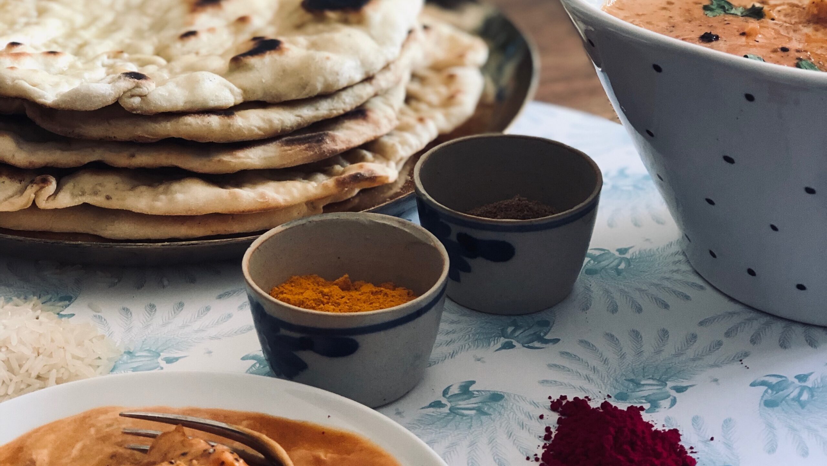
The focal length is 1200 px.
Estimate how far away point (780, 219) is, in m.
0.433
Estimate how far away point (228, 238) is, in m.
0.491
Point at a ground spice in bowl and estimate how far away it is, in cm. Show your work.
Location: (339, 294)
Edges: (269, 292), (415, 297)
Size in pixels = sqrt((415 - 269)**2 + (297 - 292)**2) = 146 px
Physical size ~ 5.3 cm
Distance from the camera = focal length * physical size / size in pixels = 1200 * 5.3 / 146 = 43.6 cm
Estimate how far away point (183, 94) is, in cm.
48.3
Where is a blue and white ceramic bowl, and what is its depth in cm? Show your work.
Location: (349, 337)
Edges: (246, 252), (432, 345)
Size in pixels = sqrt((432 - 246)**2 + (345 - 252)**2) = 208 px
Physical size ~ 7.4 cm
Distance from the camera = focal length * physical size / size in pixels = 1200 * 7.4 / 208 = 42.7 cm
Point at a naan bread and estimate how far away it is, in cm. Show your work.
Location: (222, 119)
Edges: (0, 109), (410, 70)
Size in pixels = sqrt((410 - 0)**2 + (109 - 70)**2) = 412 px
Physical size ~ 16.9 cm
Distance from the camera = focal length * physical size / size in pixels = 1200 * 16.9 / 412 = 49.2 cm
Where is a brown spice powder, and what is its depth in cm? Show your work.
Location: (514, 209)
Edges: (465, 213), (553, 209)
Size in pixels = sqrt((553 - 465)**2 + (213 - 209)**2) = 88 px
Physical size ~ 3.5 cm
Distance from the camera = focal length * physical size / size in pixels = 1200 * 3.5 / 88 = 47.7 cm
